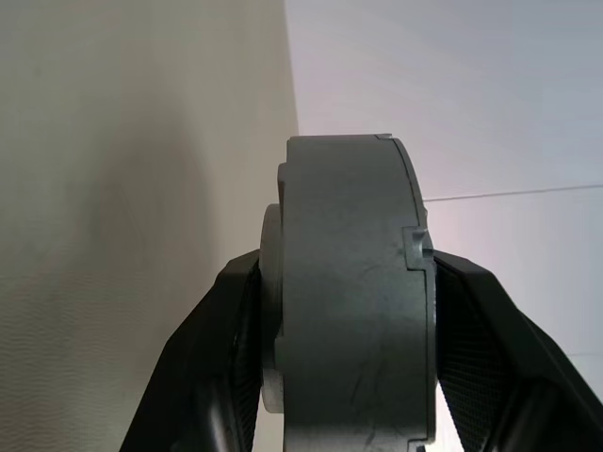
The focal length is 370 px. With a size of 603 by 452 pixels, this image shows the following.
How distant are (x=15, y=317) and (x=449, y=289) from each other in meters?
0.107

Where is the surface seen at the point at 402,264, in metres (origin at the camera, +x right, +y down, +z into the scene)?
(0.019, 0.007, 0.071)

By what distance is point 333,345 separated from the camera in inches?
2.67

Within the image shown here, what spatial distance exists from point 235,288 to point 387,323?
0.102 ft

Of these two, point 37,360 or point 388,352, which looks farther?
point 37,360

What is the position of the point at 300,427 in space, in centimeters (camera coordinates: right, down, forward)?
(-0.1, 3.7, 6.8)

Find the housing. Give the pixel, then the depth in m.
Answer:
[353, 293], 0.069 m

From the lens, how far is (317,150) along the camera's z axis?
8.9 centimetres

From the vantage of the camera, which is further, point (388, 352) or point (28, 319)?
point (28, 319)

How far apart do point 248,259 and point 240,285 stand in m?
0.016

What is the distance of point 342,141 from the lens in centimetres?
9.3

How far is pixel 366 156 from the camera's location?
8.8cm

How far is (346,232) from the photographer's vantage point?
0.242 feet

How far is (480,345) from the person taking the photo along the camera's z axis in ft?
0.218

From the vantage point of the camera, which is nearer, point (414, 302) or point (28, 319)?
point (414, 302)

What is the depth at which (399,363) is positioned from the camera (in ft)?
0.223

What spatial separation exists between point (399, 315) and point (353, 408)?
0.062 ft

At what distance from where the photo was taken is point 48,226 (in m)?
0.111
